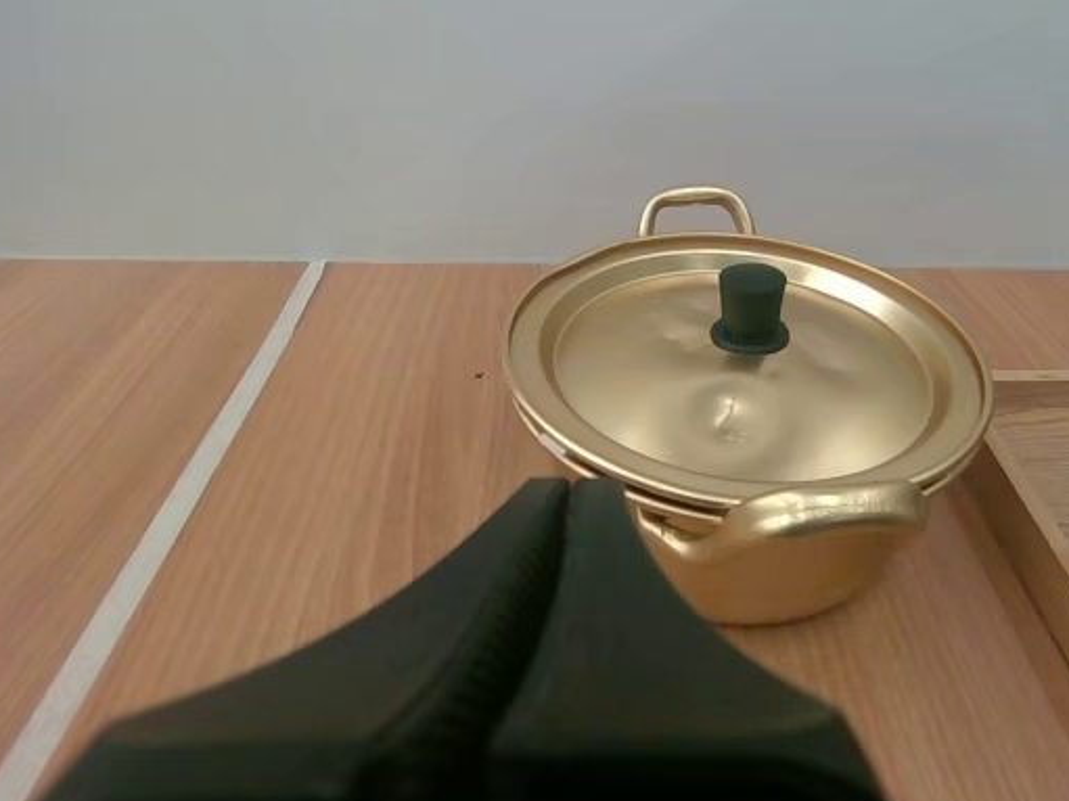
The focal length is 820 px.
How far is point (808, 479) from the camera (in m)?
0.236
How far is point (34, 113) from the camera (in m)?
0.428
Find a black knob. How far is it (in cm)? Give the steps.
Location: (749, 312)
Edge pixels: (749, 262), (749, 354)
Size in pixels = 354 - 262 = 92 px
Physical size ~ 3.1 cm
Depth = focal length * physical size / size in pixels = 820 * 3.1 / 92 = 27.6 cm
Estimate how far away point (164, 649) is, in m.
0.258
